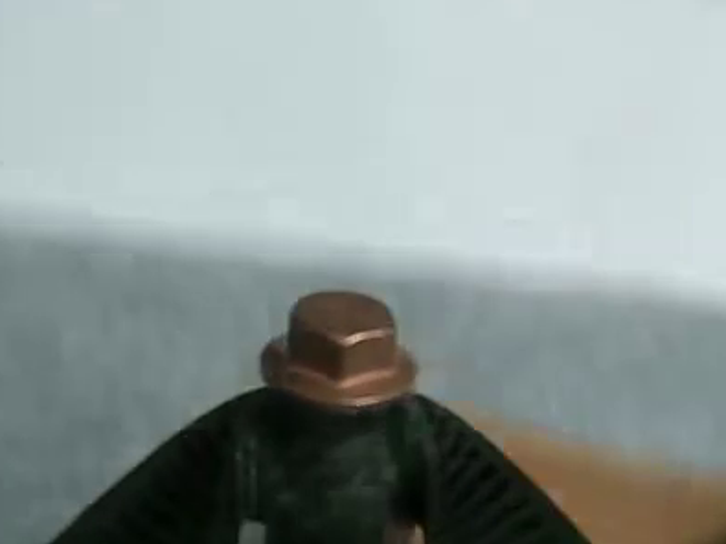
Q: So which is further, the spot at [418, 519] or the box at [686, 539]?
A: box at [686, 539]
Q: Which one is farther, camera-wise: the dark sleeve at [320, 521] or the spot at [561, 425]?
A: spot at [561, 425]
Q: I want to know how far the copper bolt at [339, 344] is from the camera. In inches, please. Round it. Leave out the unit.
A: 4
